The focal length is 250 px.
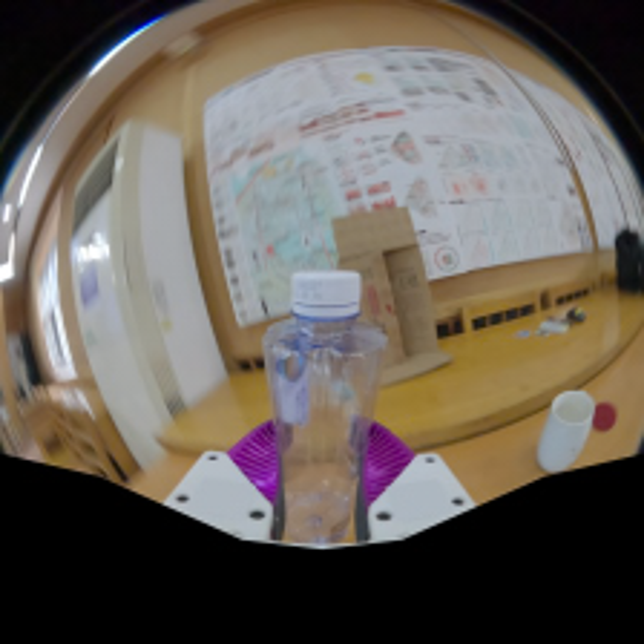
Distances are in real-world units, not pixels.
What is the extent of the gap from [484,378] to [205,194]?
44.36 inches

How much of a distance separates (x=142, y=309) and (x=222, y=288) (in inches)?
14.53

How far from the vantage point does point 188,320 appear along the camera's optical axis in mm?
779

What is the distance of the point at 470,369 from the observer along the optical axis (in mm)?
494

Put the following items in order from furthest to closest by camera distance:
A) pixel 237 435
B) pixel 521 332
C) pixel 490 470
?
pixel 521 332 > pixel 237 435 > pixel 490 470

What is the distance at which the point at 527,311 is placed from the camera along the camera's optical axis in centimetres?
70.4

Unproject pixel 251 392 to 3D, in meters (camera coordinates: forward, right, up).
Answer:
(0.699, -0.208, -0.210)

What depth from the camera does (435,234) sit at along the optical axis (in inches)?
28.58

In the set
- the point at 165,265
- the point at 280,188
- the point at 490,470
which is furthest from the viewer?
the point at 280,188

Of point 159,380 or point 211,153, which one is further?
point 211,153

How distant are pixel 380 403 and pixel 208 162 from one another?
1102mm

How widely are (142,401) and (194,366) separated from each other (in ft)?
0.742

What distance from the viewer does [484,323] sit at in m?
0.760

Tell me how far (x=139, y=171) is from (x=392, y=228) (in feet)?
2.840

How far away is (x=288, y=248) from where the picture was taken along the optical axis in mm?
841

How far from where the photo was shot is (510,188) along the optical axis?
62.2 centimetres

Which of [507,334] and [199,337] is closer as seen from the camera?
[507,334]

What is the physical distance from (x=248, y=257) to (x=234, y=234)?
0.112 m

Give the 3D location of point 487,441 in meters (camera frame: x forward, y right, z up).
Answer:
(0.315, 0.277, -0.202)

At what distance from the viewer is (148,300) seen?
0.615m

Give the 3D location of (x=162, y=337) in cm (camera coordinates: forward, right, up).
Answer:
(64.8, -48.4, -5.1)

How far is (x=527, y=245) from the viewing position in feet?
2.143

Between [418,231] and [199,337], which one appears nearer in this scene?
[418,231]
